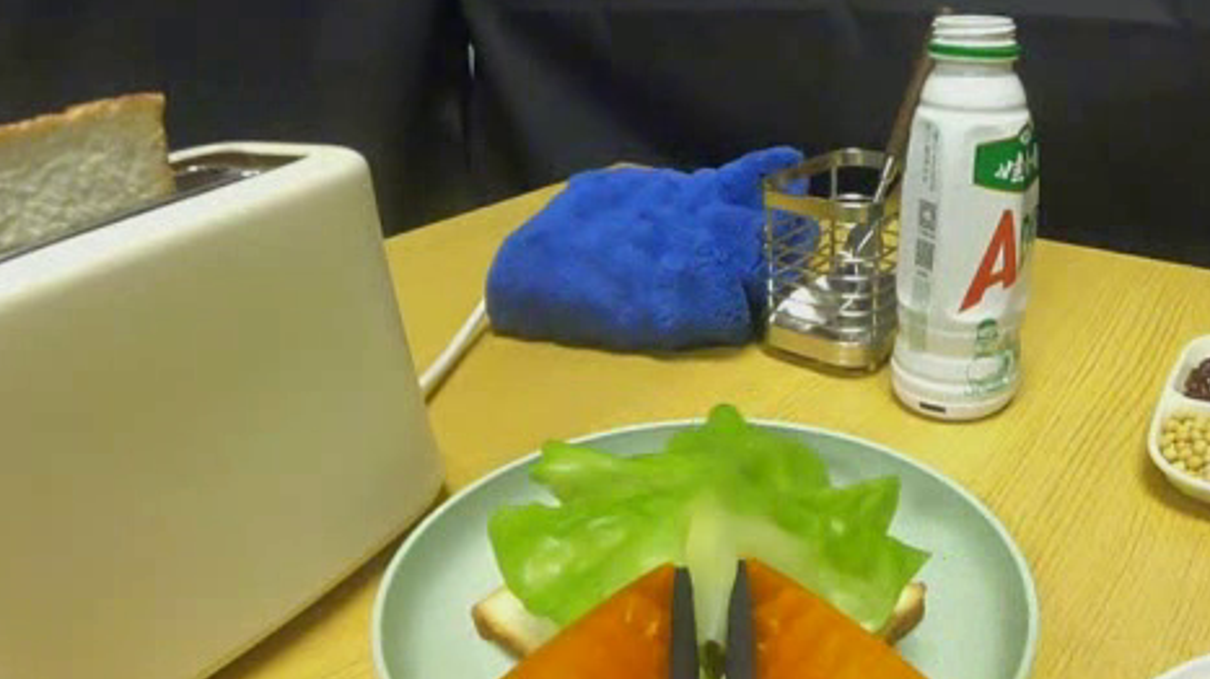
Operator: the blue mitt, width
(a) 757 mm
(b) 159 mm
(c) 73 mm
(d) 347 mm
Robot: (b)
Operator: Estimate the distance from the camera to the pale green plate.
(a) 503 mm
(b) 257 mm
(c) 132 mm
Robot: (b)
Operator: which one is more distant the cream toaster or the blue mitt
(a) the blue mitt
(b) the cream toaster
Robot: (a)
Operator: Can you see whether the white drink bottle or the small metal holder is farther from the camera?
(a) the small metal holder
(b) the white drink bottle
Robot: (a)
